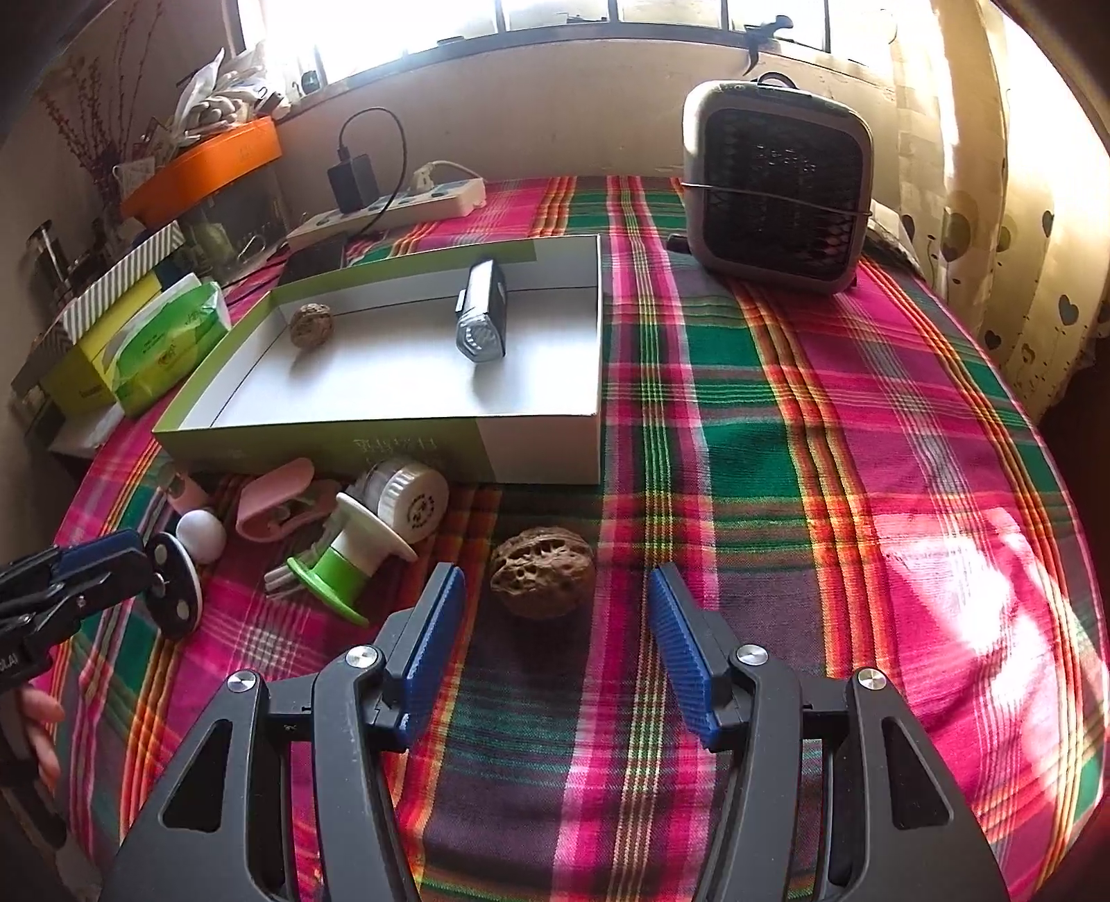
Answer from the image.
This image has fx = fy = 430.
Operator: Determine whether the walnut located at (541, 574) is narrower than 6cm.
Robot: Yes.
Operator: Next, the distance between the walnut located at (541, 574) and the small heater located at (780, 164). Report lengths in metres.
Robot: 0.242
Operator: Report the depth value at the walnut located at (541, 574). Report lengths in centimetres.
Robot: 11.1
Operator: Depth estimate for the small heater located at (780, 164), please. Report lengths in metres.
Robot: 0.167
